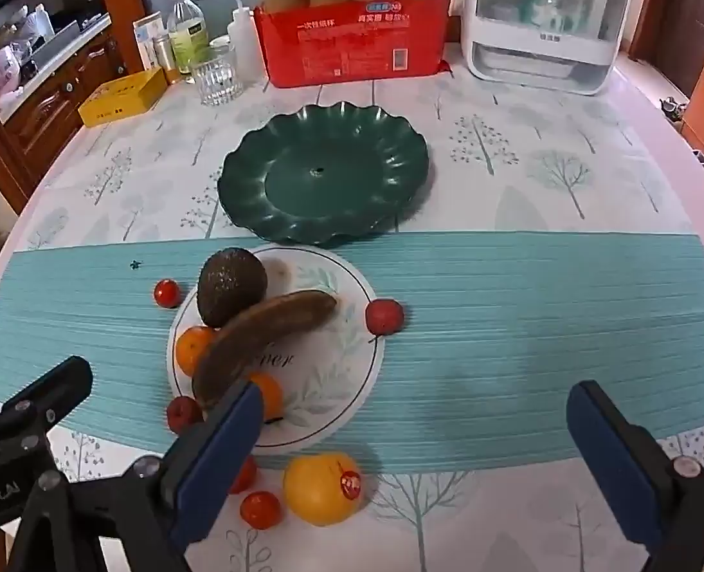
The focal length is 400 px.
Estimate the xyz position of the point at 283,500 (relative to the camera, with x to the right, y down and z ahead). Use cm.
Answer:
(-5.7, 16.1, 26.3)

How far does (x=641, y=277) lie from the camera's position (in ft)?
1.068

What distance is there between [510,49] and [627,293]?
398 millimetres

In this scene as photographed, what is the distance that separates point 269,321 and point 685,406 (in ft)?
1.220

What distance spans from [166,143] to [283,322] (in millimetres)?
415

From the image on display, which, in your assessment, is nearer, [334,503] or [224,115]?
[334,503]

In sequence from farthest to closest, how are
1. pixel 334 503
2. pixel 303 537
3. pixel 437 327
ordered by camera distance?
1. pixel 437 327
2. pixel 303 537
3. pixel 334 503

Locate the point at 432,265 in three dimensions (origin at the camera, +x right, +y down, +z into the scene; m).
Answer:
(0.075, -0.019, 0.364)

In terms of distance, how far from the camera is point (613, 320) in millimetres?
307

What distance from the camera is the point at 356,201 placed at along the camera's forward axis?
412mm

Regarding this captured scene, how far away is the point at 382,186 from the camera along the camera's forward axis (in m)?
0.419

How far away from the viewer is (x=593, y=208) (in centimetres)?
38.2

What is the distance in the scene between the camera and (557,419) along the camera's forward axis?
0.883 ft

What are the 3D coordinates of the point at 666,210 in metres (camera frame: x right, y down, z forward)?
(0.389, -0.094, 0.369)

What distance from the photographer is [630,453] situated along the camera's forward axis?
0.216 feet

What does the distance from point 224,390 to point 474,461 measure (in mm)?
193

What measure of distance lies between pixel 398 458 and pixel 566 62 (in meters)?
0.599

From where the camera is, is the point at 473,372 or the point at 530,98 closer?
the point at 473,372

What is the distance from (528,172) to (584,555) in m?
0.409

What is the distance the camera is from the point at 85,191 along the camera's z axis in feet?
1.656

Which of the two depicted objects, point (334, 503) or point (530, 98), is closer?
point (334, 503)

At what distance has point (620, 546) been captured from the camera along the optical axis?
200 mm

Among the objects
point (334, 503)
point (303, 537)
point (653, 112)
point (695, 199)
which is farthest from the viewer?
point (653, 112)
